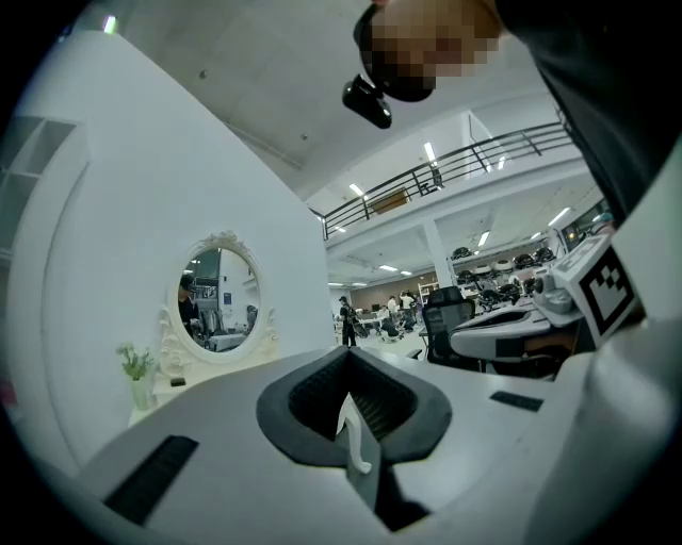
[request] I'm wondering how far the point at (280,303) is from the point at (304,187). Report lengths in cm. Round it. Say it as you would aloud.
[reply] five hundred three centimetres
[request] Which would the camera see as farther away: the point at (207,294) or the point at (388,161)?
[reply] the point at (388,161)
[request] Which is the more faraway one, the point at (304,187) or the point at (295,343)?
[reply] the point at (304,187)
